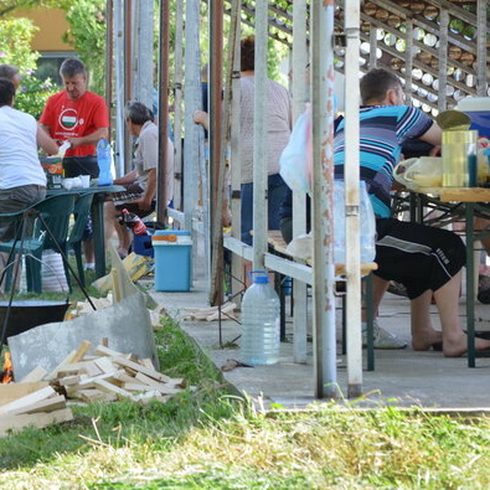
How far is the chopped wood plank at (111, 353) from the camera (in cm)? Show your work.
Opposite edges: (96, 348), (129, 359)
Physical span ≈ 18.3 cm
Span in the image = √((129 - 96)² + (359 - 348)²) = 35 px
Focal length ≈ 2420 px
Distance = focal length × physical span / span in the image = 2420 × 18.3 / 35 = 1265.3 cm
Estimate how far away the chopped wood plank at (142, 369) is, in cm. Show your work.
Opposite edges: (113, 358), (171, 382)
Physical span ≈ 32.5 cm
Span in the image = √((171 - 113)² + (382 - 358)²) = 63 px
Distance = focal length × physical span / span in the image = 2420 × 32.5 / 63 = 1248.4 cm
